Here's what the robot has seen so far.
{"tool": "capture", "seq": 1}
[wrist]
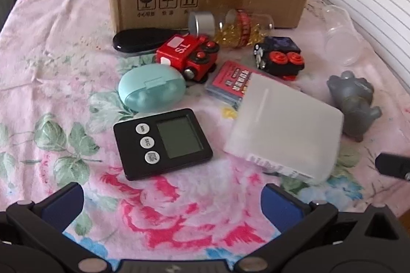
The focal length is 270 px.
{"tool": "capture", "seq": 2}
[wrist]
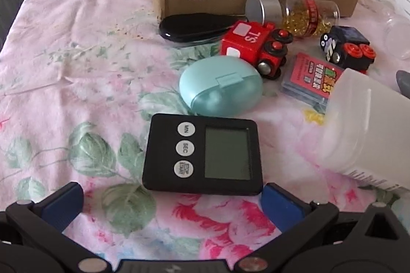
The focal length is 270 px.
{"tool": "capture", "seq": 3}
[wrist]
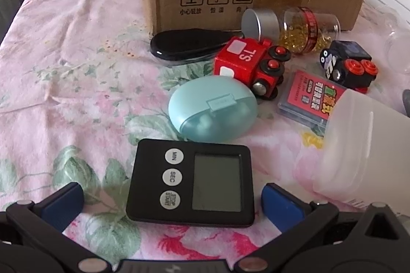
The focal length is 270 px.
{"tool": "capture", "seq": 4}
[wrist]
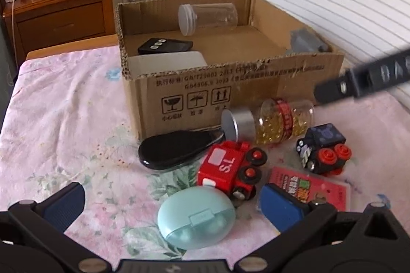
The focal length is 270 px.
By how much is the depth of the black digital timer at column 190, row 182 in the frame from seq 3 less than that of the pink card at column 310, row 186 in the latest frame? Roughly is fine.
7 cm.

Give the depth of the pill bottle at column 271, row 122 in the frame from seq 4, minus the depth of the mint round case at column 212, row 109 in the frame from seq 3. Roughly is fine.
8 cm.

